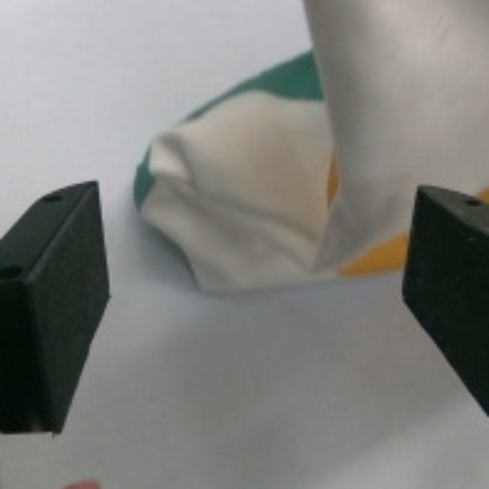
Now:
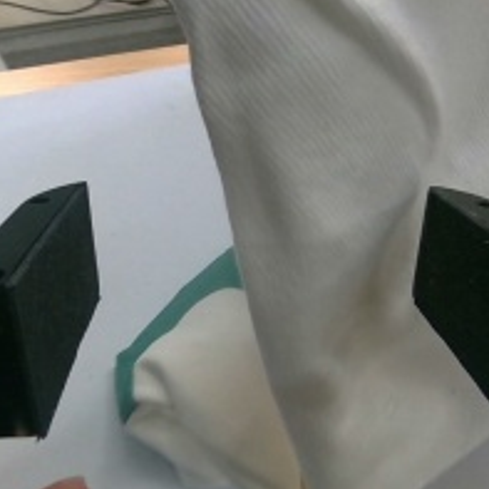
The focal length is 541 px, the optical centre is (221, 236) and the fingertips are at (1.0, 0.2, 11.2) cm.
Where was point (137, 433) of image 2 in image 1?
[153, 219]
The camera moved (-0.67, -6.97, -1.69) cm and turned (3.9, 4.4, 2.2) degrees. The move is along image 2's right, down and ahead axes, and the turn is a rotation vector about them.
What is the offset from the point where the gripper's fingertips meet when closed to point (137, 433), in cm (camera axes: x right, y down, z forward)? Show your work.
Same point in image 1: (153, 219)
Lens distortion: small
Corrected for the turn = (153, 219) rotated by (-3.9, -4.4, -2.2) degrees = (110, 259)
Disparity in y = 259 - 433 = -174 px
Pixels from centre = 259 - 236 = 23 px
Depth = (focal length * move down - pixels from centre * move ahead) / disparity = (541 * (-6.97) - 23 * (-1.69)) / (-174) = (-3770.77 - (-38.87)) / (-174) = -3731.9 / (-174) = 21.4 cm
Right of the camera = (x - centre x) * depth / focal length = (137 - 221) * 21.4 / 541 = -3.3 cm
Down from the camera = (y - centre y) * depth / focal length = (433 - 236) * 21.4 / 541 = 7.8 cm
Offset = (right, down, depth) - fingertips = (-3.3, 7.8, 21.4) - (1.0, 0.2, 11.2) = (-4.3, 7.6, 10.2) cm
Between the fingers? no
